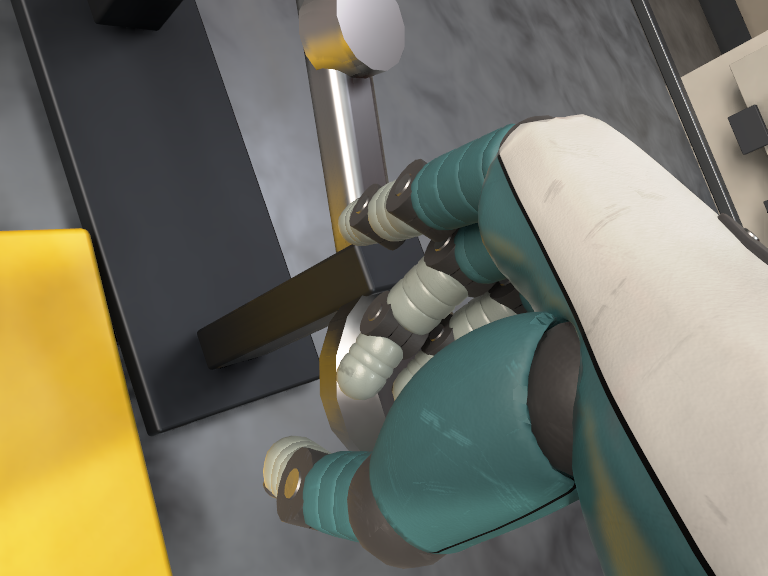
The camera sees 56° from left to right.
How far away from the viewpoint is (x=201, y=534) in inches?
12.64

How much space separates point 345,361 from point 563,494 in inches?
4.22

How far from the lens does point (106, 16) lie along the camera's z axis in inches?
13.82

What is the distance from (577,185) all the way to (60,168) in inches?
11.24

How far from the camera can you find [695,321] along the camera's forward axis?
0.08m

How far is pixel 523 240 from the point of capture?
11.7 centimetres

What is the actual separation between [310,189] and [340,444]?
15.3cm

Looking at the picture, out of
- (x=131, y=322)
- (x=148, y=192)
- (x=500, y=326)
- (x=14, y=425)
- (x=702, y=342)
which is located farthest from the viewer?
(x=148, y=192)

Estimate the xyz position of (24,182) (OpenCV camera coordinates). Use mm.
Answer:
(-159, -47, 318)

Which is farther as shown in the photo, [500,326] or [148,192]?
[148,192]

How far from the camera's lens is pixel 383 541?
0.410 feet

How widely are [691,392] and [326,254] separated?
35.8 centimetres

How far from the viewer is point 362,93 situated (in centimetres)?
27.0

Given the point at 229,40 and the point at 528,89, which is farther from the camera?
the point at 528,89

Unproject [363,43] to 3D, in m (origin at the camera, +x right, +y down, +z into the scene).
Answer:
(-0.007, -0.087, 0.256)

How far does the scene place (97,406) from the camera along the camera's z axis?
294 millimetres

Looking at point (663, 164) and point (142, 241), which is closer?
point (142, 241)

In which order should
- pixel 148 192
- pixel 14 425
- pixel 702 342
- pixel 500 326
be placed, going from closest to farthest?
pixel 702 342, pixel 500 326, pixel 14 425, pixel 148 192

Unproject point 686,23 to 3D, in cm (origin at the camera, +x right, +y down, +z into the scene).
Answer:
(174.0, -152.1, 413.7)

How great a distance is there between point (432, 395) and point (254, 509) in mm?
261

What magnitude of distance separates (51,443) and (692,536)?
26.2cm

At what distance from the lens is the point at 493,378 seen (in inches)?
3.95

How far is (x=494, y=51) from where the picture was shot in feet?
2.14
